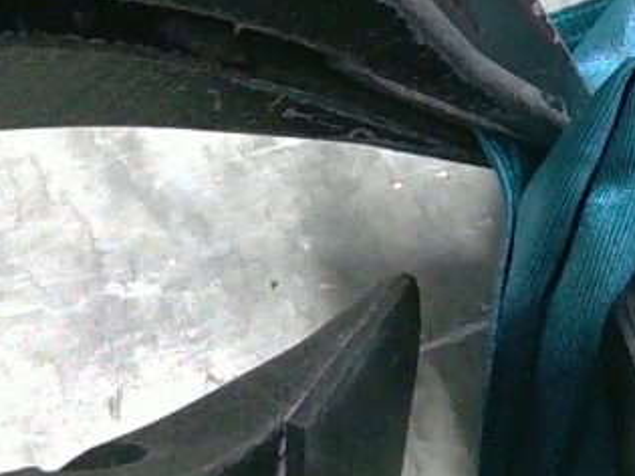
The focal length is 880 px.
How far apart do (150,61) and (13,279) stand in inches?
4.45

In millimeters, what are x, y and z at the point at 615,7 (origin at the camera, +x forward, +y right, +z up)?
(158, 56, 44)

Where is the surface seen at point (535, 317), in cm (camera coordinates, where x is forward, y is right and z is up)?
(11.6, 2.9, -1.1)

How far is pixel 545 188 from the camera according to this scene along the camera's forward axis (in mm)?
113

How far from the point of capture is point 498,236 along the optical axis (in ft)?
0.54

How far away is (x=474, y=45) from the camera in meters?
0.11

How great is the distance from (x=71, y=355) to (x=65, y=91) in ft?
0.33

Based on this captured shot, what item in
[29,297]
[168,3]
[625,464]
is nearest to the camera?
[168,3]

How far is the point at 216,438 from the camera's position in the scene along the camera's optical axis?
0.09 m

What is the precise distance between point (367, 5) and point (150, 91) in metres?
0.02

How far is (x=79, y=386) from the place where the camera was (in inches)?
6.96

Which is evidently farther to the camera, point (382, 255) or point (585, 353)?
point (382, 255)

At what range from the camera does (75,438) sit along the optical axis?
173 mm

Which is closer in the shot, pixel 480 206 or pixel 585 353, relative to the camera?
pixel 585 353

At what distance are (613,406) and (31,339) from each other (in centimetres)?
11.2

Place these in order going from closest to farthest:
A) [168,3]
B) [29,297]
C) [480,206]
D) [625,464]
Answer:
[168,3] → [625,464] → [480,206] → [29,297]

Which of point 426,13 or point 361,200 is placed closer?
point 426,13

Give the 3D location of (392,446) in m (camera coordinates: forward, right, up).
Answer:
(0.128, 0.011, -0.030)

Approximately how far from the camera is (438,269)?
0.541ft

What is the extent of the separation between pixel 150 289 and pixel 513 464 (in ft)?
0.27

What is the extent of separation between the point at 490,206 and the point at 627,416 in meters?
0.07

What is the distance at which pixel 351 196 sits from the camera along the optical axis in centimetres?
17.6

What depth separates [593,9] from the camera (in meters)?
0.17
